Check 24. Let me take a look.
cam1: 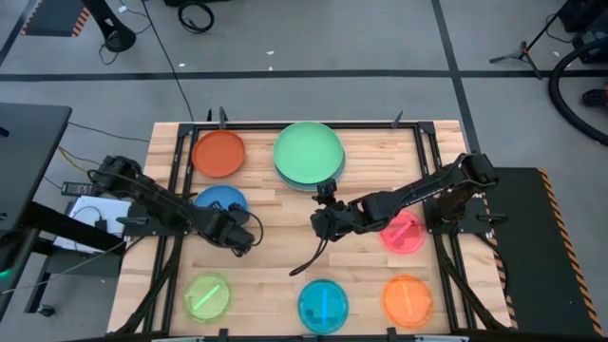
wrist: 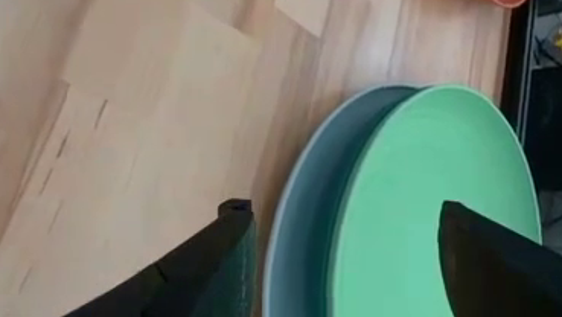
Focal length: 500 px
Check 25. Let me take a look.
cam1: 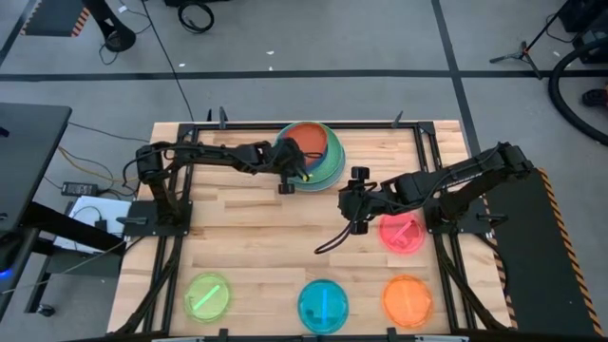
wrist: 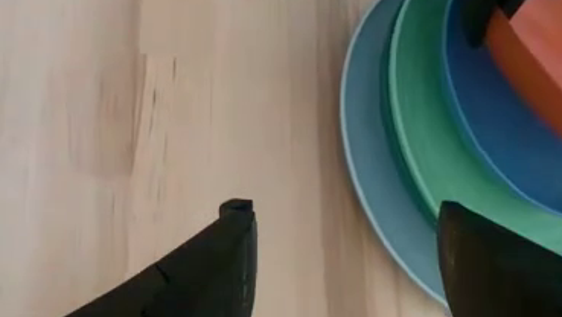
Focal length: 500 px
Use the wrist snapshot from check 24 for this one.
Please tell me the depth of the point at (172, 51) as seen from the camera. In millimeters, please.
About 246 mm.
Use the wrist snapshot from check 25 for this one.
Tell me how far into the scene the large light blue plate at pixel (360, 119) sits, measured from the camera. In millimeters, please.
Somewhere near 307 mm.
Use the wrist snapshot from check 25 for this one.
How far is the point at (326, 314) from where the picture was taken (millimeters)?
Its depth is about 290 mm.
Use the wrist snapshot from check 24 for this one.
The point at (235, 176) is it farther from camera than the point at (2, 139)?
Yes
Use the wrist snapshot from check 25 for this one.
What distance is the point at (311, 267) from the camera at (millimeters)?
293 mm.
